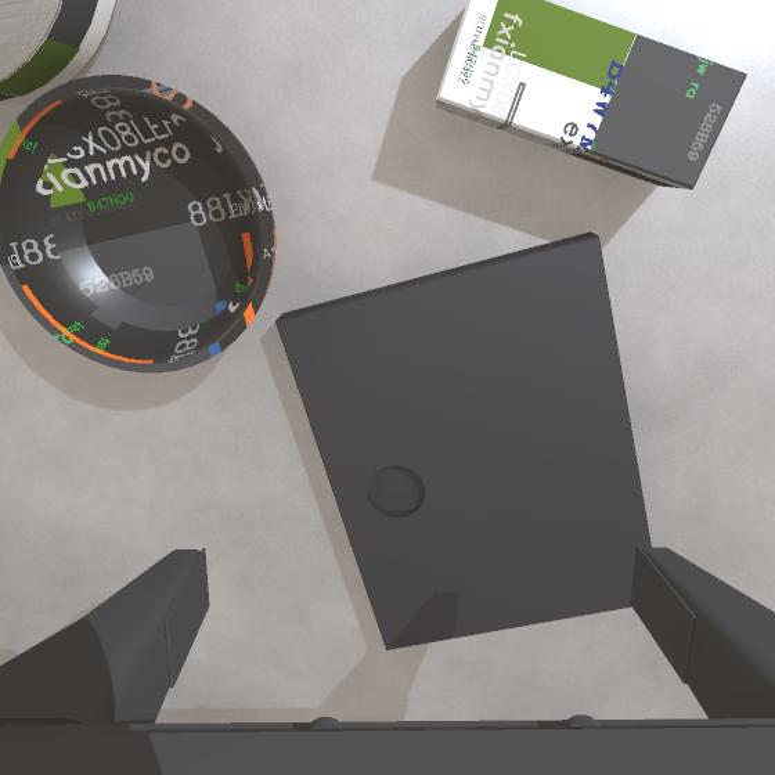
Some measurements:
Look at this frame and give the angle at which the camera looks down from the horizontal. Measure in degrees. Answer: 70
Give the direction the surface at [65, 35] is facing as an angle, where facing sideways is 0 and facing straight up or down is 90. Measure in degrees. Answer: 0
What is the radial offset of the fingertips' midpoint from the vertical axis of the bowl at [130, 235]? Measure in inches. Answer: 4
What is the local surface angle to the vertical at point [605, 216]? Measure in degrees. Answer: 90
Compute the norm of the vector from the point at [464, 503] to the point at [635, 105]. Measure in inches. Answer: 5
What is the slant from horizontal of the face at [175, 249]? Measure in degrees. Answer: 0
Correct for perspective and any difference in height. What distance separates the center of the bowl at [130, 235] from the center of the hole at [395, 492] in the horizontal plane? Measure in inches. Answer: 5
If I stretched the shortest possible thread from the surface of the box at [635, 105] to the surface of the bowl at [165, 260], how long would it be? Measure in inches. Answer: 2
